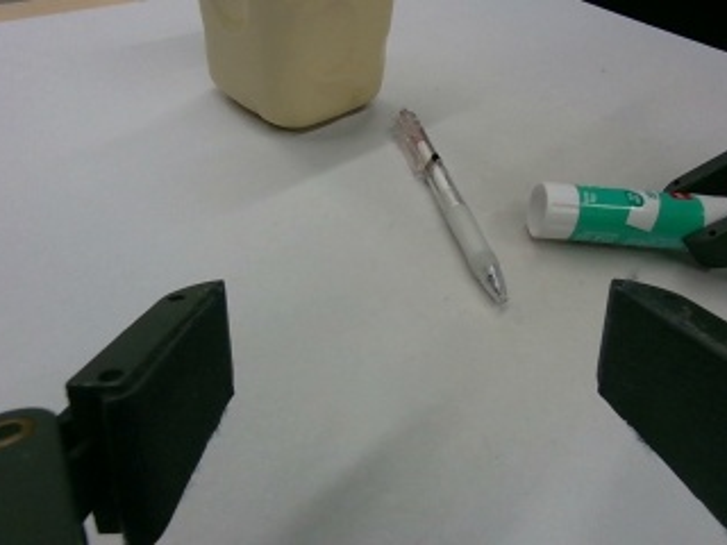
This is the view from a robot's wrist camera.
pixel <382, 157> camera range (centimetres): 26.4
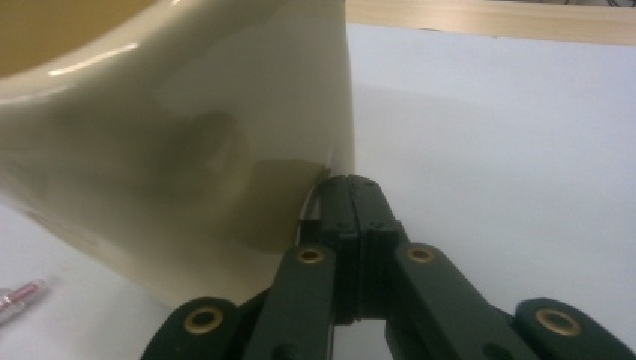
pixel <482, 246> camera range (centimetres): 13.3
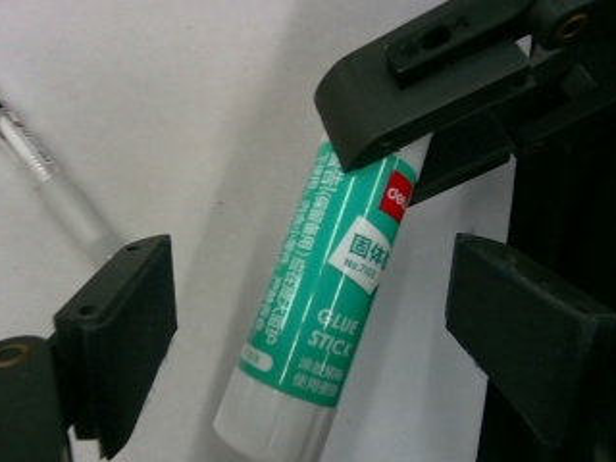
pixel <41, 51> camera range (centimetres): 17.1
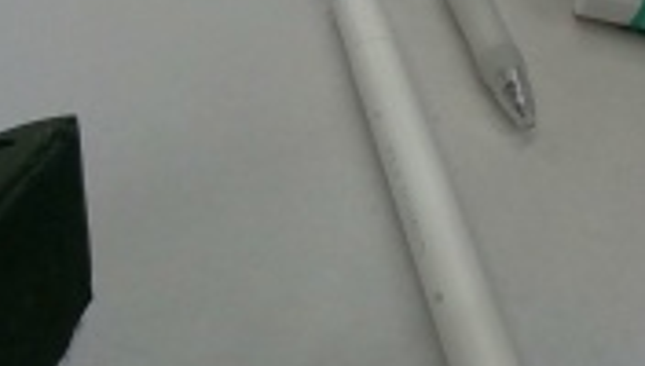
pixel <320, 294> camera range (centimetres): 15.9
